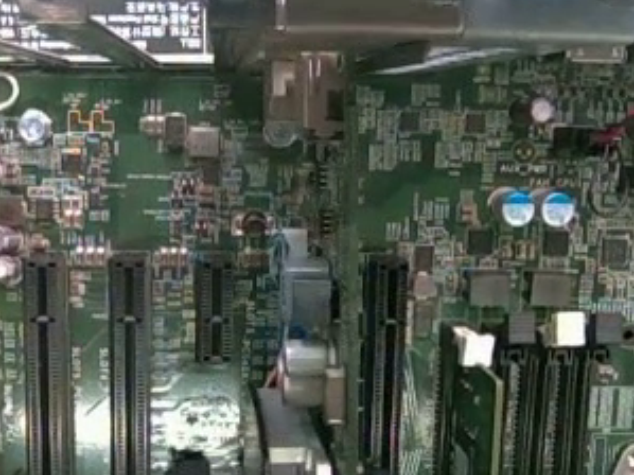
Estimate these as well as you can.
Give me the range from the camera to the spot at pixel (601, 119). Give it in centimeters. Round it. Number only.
21
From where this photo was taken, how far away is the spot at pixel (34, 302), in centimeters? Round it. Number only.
20
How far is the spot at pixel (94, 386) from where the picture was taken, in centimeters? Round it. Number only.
20
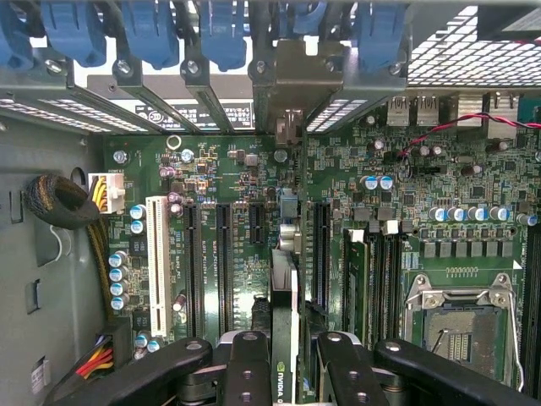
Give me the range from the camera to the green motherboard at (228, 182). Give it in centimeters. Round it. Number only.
21
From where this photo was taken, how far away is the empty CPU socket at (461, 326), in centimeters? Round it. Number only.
22
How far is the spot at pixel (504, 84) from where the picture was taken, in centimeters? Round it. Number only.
17
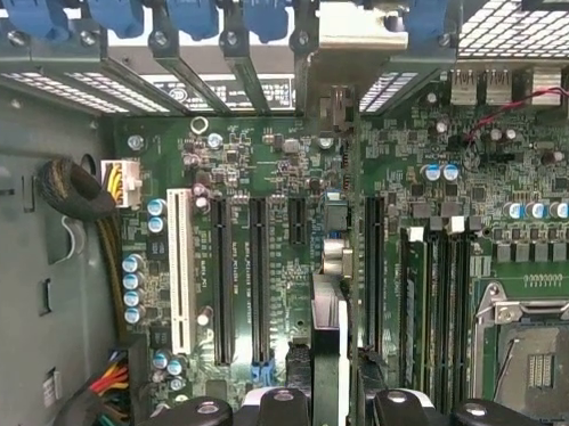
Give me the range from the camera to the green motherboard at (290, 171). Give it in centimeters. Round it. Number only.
24
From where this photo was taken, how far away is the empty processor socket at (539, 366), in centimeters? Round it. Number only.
24
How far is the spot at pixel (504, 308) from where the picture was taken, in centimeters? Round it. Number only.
24
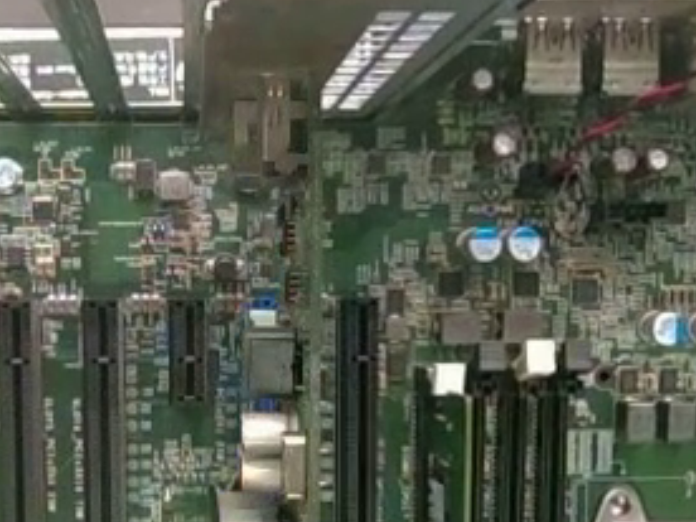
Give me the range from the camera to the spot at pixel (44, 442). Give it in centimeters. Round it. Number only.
23
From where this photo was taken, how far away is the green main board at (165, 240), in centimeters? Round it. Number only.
24
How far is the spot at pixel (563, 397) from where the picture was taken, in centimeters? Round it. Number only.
25
